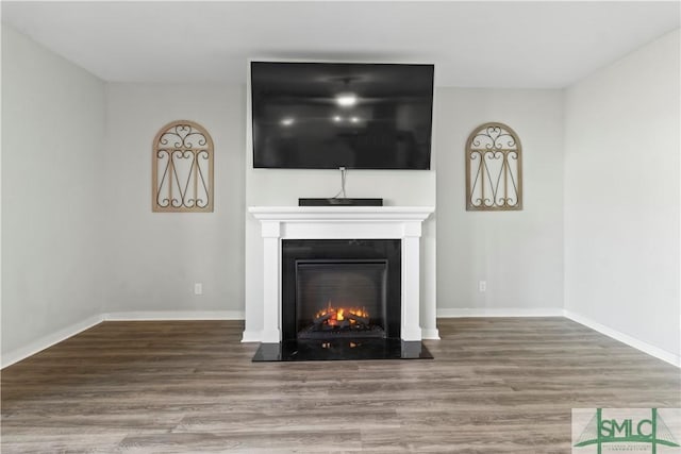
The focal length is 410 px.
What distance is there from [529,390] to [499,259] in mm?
2062

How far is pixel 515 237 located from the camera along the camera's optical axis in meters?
4.32

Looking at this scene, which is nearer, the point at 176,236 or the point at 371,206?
the point at 371,206

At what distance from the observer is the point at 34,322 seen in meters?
3.17

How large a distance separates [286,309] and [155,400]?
50.5 inches

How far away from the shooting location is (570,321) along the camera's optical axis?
4.07 meters

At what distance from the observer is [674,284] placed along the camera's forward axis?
9.80 feet

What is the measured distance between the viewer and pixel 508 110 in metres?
4.30

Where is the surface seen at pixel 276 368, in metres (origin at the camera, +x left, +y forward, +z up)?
(0.45, 2.84, -0.98)

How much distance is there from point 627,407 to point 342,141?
2584 millimetres

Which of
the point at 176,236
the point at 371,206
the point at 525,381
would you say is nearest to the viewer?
the point at 525,381

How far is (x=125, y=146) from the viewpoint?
415 centimetres

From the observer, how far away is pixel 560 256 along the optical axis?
433 cm

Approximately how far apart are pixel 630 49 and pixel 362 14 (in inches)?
88.9

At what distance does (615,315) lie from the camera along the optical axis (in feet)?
11.7

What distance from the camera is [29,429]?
202 centimetres

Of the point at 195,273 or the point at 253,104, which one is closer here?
the point at 253,104

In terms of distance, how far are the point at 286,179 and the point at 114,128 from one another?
2.04 meters

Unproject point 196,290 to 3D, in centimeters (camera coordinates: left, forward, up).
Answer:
(147, 418, -65)

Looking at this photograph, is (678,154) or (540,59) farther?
(540,59)

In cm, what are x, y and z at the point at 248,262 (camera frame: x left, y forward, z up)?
(78, 346, -30)

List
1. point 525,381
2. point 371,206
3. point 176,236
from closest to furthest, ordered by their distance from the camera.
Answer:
point 525,381 < point 371,206 < point 176,236

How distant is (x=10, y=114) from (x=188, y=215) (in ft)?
5.42
